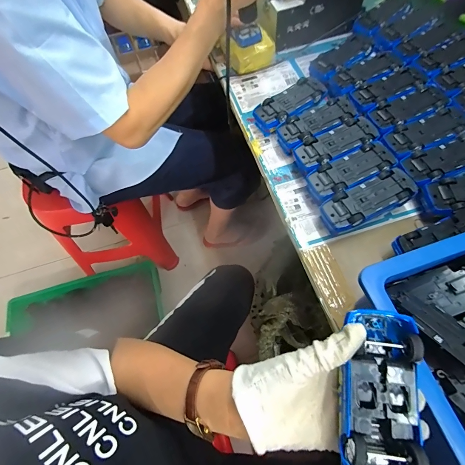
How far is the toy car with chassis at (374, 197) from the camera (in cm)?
41.7
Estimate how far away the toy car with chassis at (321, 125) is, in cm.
48.8
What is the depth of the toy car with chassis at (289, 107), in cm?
51.0
